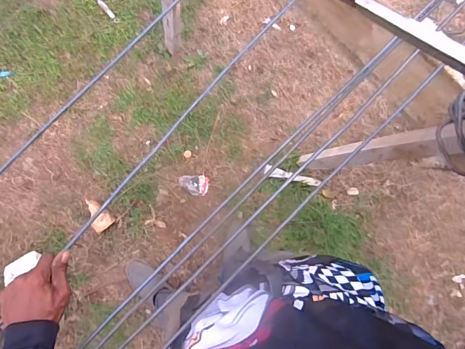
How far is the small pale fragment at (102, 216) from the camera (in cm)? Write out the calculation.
Edges: (84, 199), (111, 226)
Actual span ≈ 14.1 cm
Apparent span = √((111 - 84)² + (226 - 199)²) = 38 px
Focal length ≈ 350 px
Depth = focal length · actual span / apparent span = 350 · 14.1 / 38 = 129.9 cm
